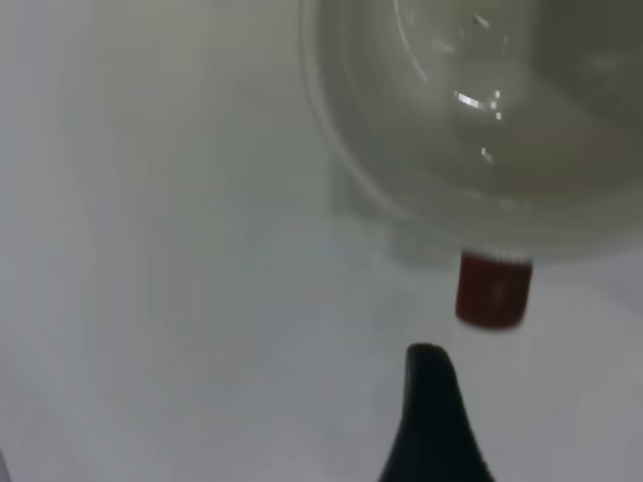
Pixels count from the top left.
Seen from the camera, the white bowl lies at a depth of twenty-one centimetres.
